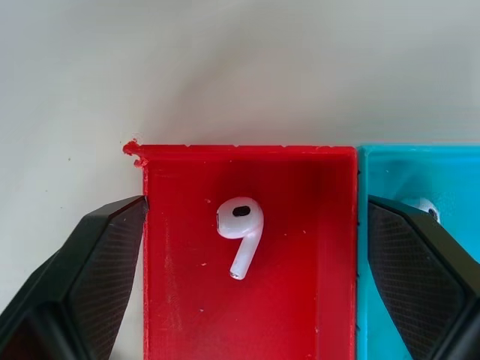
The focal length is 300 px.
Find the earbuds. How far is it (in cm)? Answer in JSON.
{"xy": [240, 224], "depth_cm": 10.5}
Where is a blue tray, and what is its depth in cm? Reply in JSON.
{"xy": [405, 180], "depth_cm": 11.2}
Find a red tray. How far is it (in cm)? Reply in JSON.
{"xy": [180, 285], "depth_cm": 11.9}
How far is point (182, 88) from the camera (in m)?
0.124
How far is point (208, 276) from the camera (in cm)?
11.9
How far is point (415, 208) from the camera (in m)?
0.080
